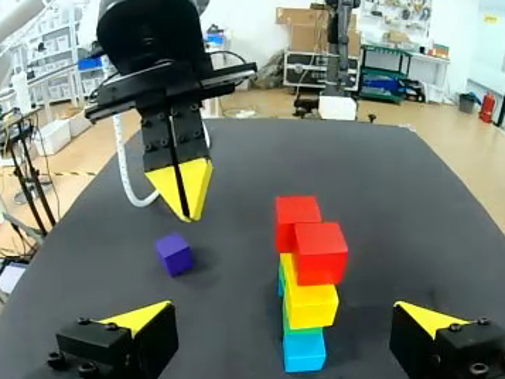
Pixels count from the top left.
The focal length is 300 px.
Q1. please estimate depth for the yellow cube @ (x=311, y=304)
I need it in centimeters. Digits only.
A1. 18.2

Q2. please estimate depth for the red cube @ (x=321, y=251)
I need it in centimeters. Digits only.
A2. 17.9

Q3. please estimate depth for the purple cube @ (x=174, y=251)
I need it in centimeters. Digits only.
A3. 28.9

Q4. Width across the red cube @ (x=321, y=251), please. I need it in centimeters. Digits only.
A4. 3.3

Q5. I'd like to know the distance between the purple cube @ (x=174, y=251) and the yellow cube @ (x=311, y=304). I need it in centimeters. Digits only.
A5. 17.3

